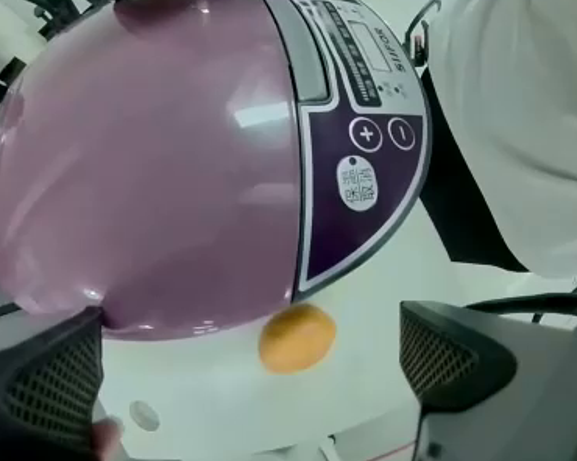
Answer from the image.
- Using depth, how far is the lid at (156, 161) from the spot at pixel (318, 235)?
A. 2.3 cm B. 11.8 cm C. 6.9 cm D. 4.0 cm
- C
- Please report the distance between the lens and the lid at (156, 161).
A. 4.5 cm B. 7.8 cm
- B
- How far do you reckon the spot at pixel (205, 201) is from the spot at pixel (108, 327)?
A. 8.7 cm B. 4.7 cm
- A
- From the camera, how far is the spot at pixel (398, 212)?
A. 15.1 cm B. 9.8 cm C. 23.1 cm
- B
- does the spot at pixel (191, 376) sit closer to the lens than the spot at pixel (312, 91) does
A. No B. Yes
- A
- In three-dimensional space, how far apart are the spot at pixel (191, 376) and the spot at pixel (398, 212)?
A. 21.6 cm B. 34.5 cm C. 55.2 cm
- B
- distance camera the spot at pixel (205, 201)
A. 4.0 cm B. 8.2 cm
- B
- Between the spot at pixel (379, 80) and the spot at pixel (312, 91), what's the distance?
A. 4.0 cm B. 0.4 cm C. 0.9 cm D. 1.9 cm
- A
